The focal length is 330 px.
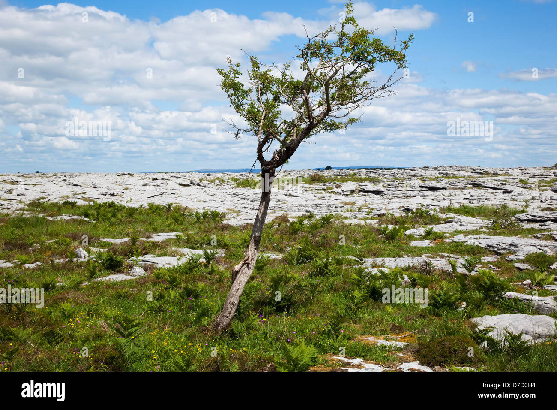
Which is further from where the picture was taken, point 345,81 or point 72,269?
point 72,269

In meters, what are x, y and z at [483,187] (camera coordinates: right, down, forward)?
(22.49, -1.95, 36.59)

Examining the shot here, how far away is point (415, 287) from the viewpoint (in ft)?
35.1

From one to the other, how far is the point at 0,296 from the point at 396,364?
9.37 meters

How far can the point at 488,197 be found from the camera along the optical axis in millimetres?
29094

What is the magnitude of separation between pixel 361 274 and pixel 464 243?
8.16 m

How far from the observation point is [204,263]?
1294 cm

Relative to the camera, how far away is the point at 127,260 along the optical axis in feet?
43.3

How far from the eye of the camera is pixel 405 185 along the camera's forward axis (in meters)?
39.0

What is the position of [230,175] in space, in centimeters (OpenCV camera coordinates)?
(-765, -470, 5350)

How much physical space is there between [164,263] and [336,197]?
74.3ft

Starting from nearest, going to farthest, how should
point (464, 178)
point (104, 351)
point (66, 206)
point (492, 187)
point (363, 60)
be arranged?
point (104, 351), point (363, 60), point (66, 206), point (492, 187), point (464, 178)

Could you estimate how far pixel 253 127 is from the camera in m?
8.05

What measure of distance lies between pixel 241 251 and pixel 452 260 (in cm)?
849

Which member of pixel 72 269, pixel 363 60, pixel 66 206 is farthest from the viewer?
pixel 66 206

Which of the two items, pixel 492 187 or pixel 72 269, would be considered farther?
pixel 492 187

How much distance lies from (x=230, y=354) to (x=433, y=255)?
11.1 metres

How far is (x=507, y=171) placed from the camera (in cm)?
5216

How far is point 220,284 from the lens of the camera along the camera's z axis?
1079 cm

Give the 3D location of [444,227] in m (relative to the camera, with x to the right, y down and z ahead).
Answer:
(9.76, 1.30, 19.70)

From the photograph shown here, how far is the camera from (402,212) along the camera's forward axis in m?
25.0

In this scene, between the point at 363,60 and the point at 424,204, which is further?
the point at 424,204

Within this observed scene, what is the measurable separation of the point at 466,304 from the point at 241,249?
9.16 metres
